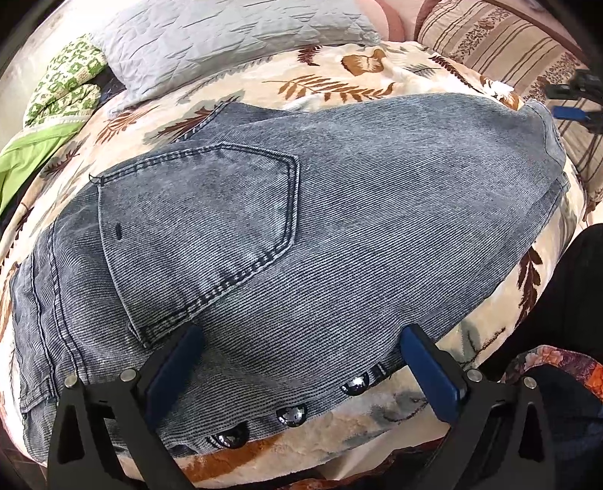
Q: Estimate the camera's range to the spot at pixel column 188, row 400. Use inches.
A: 3 inches.
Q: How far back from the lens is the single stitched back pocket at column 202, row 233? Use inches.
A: 5 inches.
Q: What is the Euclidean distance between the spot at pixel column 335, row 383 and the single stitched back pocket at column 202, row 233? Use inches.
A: 4 inches.
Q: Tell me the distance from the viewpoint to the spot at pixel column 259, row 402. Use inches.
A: 3 inches.
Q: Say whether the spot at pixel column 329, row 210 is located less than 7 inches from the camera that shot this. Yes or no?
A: Yes.
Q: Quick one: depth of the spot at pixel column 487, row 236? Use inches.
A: 5 inches.
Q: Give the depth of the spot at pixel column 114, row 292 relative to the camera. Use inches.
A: 3 inches.
